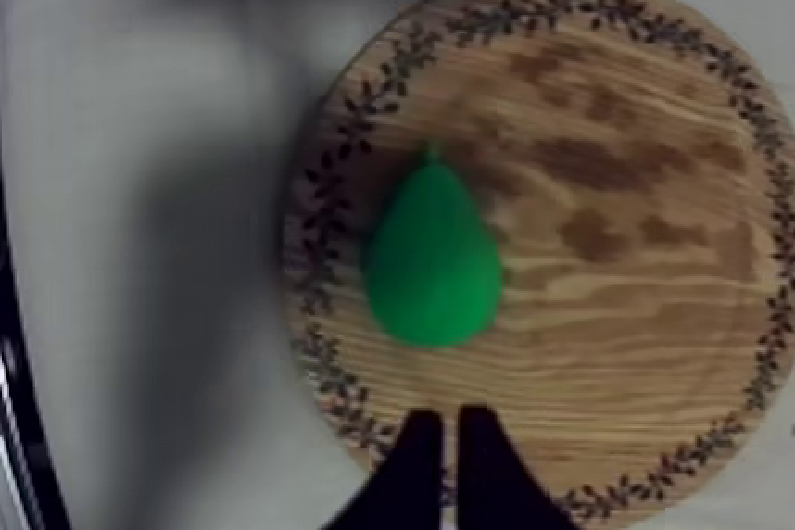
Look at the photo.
[request] Tell me if the pear at (434, 264) would slide into a 8 cm opening without touching the sides.
[reply] Yep.
